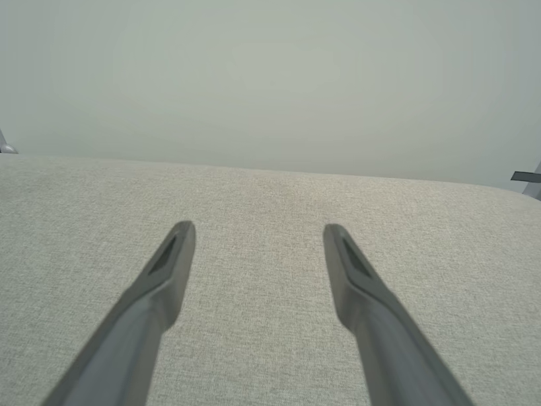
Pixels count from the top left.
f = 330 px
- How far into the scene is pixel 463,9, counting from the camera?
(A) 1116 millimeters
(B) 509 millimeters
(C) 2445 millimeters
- (B) 509 millimeters
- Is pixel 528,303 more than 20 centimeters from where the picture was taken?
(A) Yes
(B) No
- (A) Yes
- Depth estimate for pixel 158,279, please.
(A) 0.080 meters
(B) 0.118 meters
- (A) 0.080 meters
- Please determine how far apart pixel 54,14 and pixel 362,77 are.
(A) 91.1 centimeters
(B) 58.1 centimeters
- (B) 58.1 centimeters
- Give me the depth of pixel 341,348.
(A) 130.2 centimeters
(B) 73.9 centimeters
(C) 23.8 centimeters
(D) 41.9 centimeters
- (C) 23.8 centimeters
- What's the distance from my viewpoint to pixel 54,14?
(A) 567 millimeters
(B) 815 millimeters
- (A) 567 millimeters
